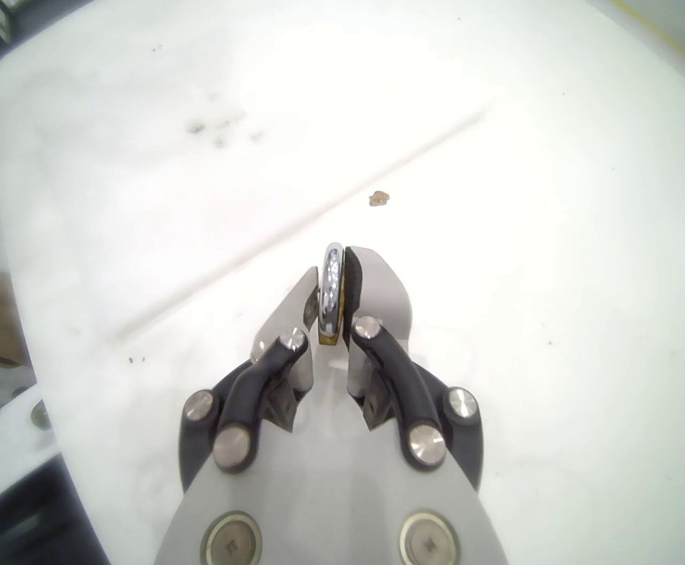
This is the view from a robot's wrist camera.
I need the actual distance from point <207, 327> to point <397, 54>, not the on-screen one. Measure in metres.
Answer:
About 0.258m, straight-line.
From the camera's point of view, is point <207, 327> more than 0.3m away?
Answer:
no
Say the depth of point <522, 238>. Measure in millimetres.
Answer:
Close to 162mm.
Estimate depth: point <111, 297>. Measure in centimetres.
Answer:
15.6cm.
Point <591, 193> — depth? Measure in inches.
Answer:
Depth: 6.7in.
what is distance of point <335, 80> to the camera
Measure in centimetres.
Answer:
Approximately 20.1cm.
